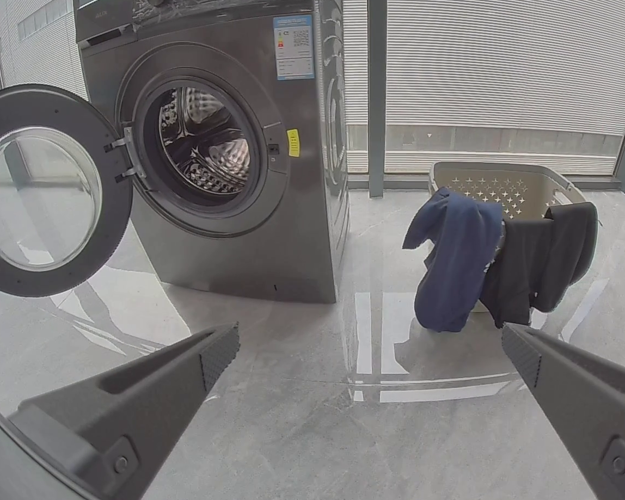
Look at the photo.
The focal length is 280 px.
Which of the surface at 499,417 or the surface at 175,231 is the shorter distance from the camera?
The surface at 499,417.
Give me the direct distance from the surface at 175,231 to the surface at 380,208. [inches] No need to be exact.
Approximately 32 inches.
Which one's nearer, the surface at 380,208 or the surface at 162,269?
The surface at 162,269.
